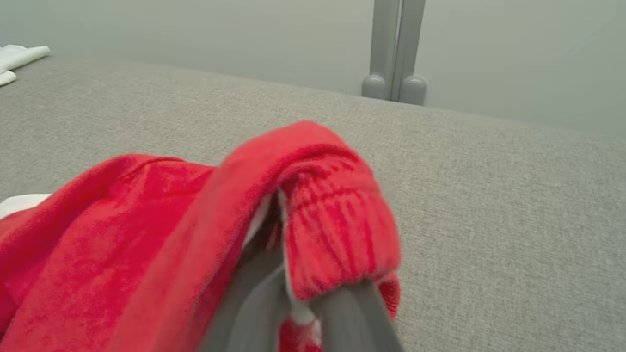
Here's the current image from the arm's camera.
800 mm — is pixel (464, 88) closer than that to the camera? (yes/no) yes
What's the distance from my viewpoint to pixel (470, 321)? approximately 220 mm
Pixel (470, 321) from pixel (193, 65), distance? approximately 679 mm
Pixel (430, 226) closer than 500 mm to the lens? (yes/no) yes
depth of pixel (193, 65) approximately 763 mm
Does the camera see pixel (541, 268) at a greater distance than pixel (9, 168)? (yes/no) no
